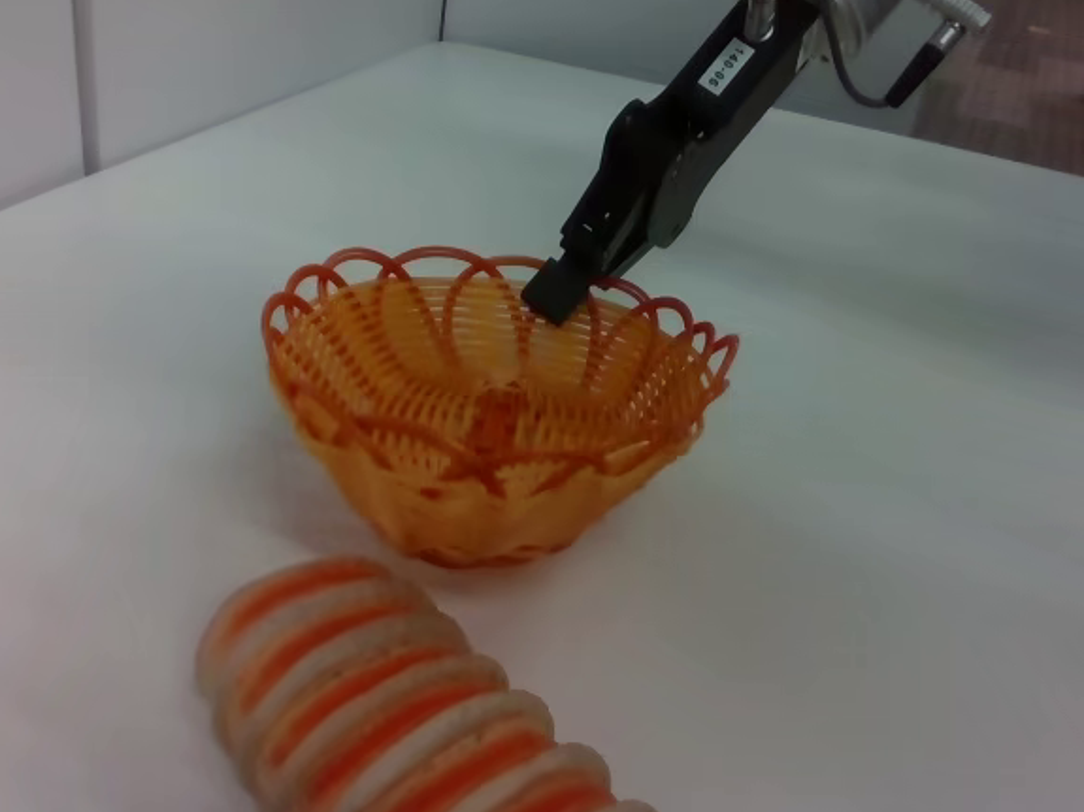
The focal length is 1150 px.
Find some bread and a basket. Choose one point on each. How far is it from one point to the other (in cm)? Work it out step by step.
Bread: pixel (383, 701), depth ≈ 24.7 cm
Basket: pixel (483, 496), depth ≈ 29.5 cm
Offset in the image plane ≈ 4.5 cm
Depth offset = 29.5 - 24.7 = 4.8 cm
Straight-line distance = √(offset in the image plane² + depth offset²) = √(4.5² + 4.8²) = 6.6 cm
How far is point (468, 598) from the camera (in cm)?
32.4
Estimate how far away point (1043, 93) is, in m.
3.182
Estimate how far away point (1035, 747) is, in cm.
29.8
